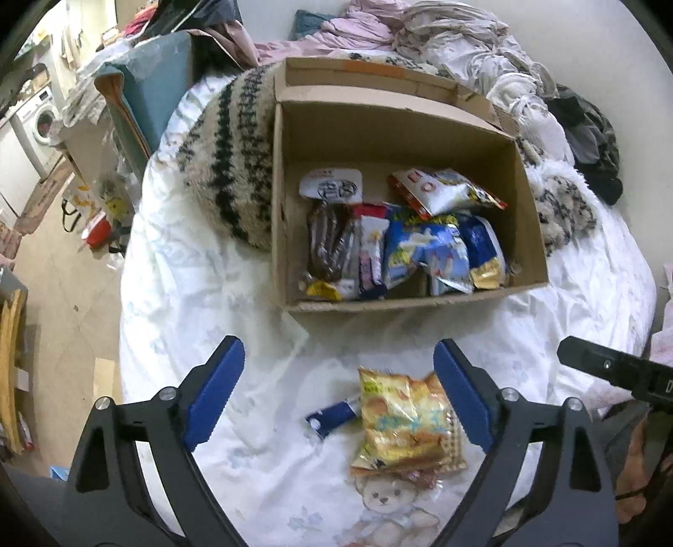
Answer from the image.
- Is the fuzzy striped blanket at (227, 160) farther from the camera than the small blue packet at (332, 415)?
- yes
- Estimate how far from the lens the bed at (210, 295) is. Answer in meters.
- about 0.250 meters
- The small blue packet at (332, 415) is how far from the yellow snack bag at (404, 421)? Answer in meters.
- about 0.062 meters
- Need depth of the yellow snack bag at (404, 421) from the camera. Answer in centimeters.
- about 16.9 centimeters
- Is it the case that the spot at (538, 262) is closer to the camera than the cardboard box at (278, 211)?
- no
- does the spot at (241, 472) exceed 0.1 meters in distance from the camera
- yes
